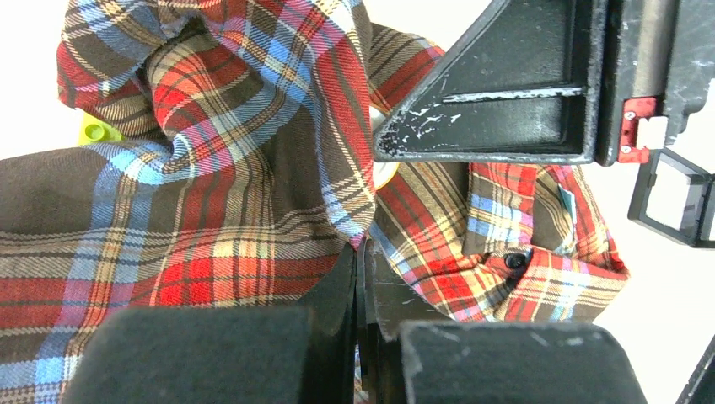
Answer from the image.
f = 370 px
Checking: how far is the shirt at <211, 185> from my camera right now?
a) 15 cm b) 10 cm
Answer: a
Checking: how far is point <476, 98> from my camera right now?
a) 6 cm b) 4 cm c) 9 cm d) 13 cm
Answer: d
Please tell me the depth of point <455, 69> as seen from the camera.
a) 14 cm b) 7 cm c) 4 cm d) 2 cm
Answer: a
